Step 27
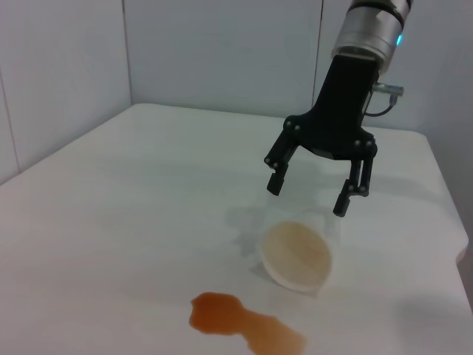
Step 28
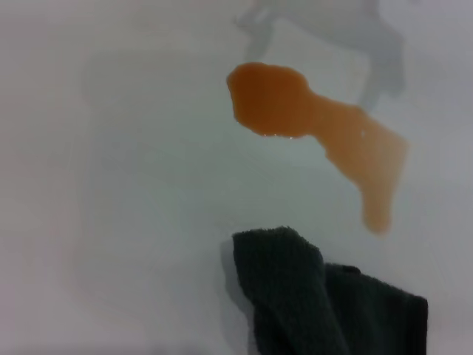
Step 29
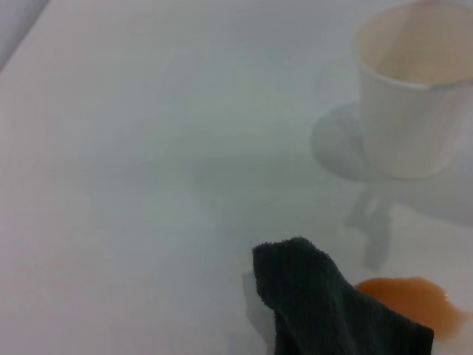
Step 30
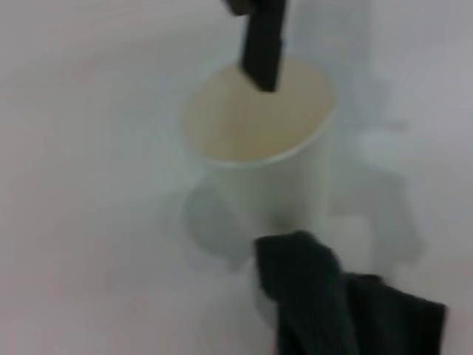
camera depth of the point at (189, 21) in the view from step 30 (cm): 41
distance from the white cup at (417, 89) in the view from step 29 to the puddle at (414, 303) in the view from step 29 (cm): 11
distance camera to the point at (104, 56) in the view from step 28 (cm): 26
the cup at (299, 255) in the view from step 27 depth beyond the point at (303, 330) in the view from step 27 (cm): 8
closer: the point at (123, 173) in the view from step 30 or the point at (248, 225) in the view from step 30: point at (248, 225) in the view from step 30
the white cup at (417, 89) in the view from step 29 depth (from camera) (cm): 21
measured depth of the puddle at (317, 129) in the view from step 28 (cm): 26
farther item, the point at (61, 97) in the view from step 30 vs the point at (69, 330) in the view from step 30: point at (61, 97) in the view from step 30
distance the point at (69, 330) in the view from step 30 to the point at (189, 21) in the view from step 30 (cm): 29
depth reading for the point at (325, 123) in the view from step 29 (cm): 31
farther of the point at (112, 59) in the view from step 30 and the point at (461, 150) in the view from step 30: point at (112, 59) in the view from step 30
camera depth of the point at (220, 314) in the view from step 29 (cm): 24
